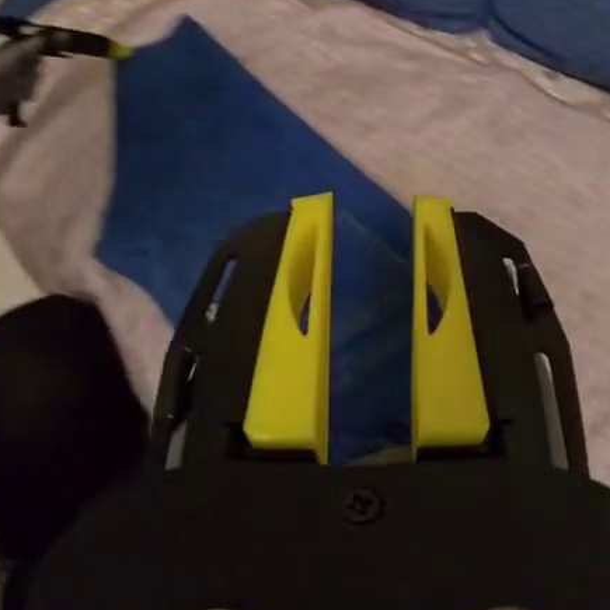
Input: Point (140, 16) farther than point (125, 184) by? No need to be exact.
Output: 0.23 meters
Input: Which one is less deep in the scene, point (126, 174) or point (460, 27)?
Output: Point (126, 174)
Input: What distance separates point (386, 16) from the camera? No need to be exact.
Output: 0.55 meters
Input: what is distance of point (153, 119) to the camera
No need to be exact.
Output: 0.49 meters
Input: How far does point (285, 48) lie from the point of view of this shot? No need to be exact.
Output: 0.54 meters
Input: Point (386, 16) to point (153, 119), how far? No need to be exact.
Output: 0.43 meters
